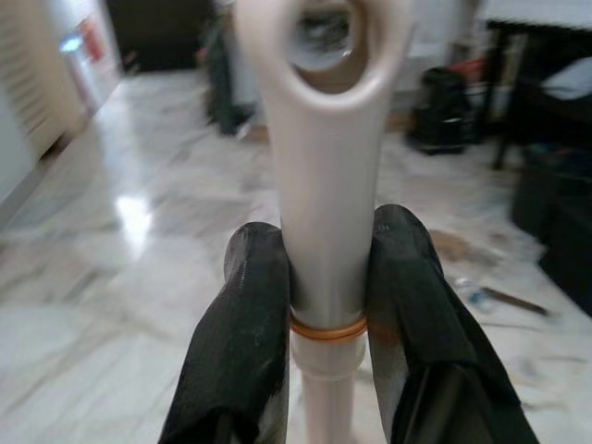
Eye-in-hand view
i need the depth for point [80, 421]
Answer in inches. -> The camera is 33.6 in from point [80, 421].
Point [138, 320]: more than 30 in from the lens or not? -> yes
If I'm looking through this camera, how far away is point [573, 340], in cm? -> It's roughly 99.1 cm from the lens.
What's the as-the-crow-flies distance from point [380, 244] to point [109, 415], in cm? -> Roughly 99.6 cm in a straight line.
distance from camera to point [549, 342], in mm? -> Maybe 985 mm.
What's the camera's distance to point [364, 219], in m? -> 0.079 m or so.
